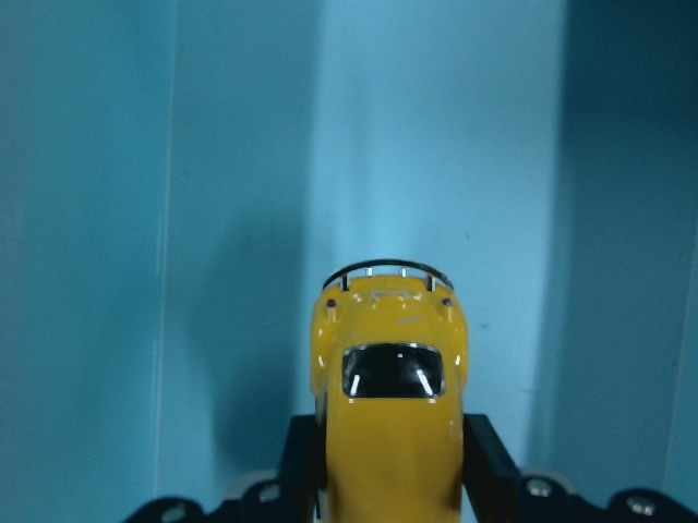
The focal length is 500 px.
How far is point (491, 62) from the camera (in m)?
0.200
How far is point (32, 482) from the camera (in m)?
0.136
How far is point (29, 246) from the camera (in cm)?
12.8
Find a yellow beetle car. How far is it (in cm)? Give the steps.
Location: (388, 337)
Endpoints: (312, 391), (462, 391)
Size in pixels = 462 - 312 = 150 px
True size ≈ 4.4 cm
Depth = focal length * true size / size in pixels = 500 * 4.4 / 150 = 14.7 cm
